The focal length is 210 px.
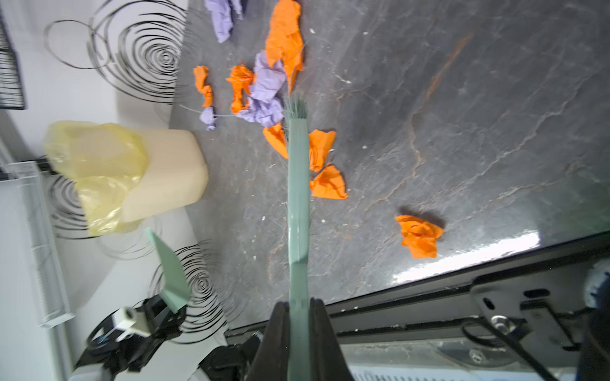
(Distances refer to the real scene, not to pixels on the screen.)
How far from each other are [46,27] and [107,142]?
0.934 feet

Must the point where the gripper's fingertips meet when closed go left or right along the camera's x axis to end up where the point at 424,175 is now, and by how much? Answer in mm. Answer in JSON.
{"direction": "right", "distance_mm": 133}

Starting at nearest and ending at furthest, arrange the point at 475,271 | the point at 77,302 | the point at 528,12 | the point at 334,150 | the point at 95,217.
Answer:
the point at 528,12, the point at 475,271, the point at 334,150, the point at 95,217, the point at 77,302

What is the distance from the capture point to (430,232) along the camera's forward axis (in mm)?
213

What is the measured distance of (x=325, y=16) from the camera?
0.270 metres

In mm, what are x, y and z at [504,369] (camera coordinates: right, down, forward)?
(194, 158, 200)

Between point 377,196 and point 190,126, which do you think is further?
point 190,126

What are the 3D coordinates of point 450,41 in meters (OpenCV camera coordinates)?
(0.135, -0.123, 0.188)

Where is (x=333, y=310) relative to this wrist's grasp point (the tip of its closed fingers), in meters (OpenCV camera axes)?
(0.060, 0.138, 0.263)

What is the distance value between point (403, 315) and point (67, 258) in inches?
36.72

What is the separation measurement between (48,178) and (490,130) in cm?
113.2

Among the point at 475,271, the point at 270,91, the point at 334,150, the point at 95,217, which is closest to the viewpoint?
the point at 475,271

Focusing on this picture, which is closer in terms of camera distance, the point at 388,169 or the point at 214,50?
the point at 388,169

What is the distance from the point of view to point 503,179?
7.10 inches

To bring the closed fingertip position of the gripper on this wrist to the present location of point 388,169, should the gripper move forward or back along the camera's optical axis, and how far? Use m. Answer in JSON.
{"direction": "forward", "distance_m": 0.154}

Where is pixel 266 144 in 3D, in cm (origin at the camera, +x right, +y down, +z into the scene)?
(-6.0, -7.9, 40.3)

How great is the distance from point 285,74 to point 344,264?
288 mm

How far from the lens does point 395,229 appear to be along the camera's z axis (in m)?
0.256

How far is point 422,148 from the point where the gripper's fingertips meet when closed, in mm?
201

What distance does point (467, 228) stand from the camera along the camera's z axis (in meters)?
0.205

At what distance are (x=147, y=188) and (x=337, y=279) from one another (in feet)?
1.551

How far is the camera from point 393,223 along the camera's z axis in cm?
25.6

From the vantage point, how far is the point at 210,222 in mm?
677

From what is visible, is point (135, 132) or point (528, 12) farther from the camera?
point (135, 132)

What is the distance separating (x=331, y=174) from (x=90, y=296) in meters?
0.826

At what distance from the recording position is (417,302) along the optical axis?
0.251 metres

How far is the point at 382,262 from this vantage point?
27.6cm
